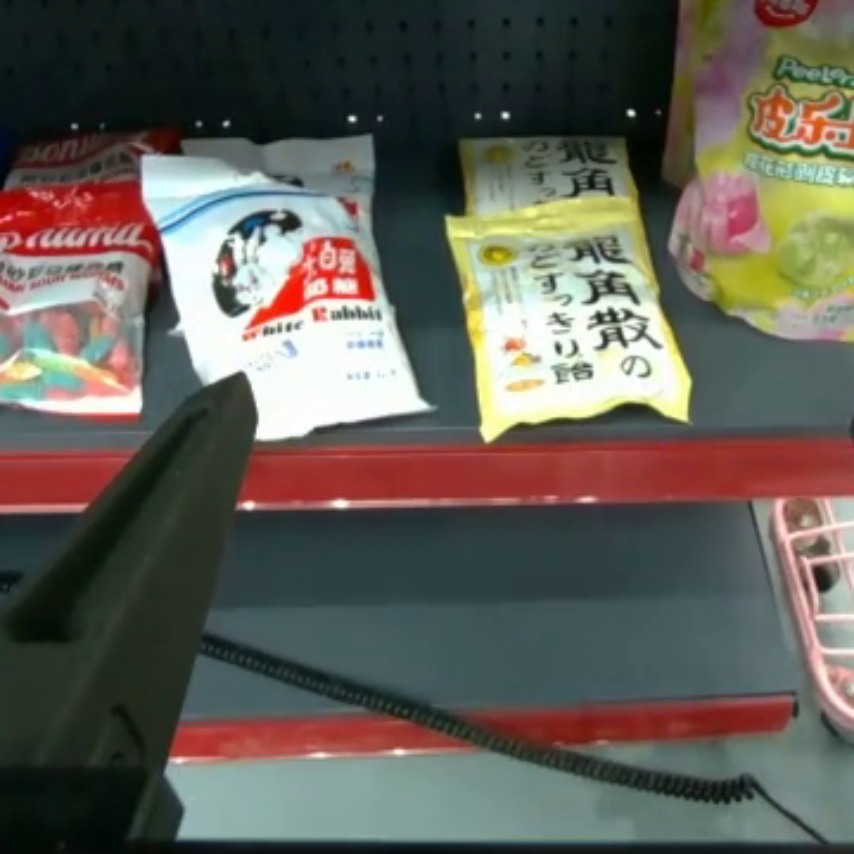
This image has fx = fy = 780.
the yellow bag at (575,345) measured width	11.9 centimetres.
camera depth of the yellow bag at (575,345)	46.8 centimetres.
